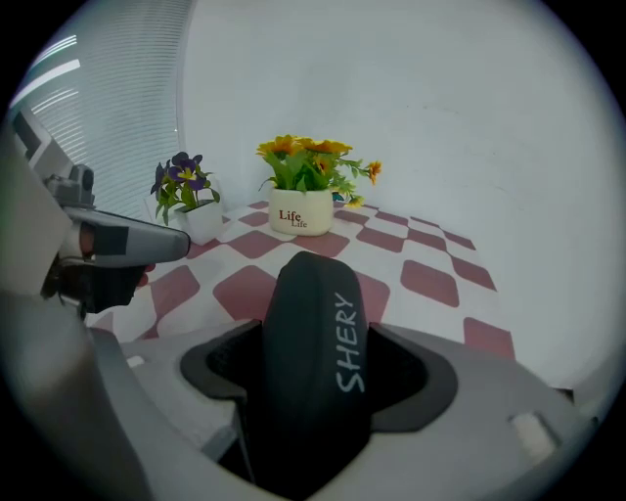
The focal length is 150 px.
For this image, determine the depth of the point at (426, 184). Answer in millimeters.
324 mm
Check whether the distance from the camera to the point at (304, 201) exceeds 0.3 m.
No
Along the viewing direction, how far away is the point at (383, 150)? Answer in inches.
13.6 in
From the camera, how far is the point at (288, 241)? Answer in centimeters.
24.0 cm
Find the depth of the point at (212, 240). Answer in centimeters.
23.9 cm
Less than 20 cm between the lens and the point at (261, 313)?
Yes
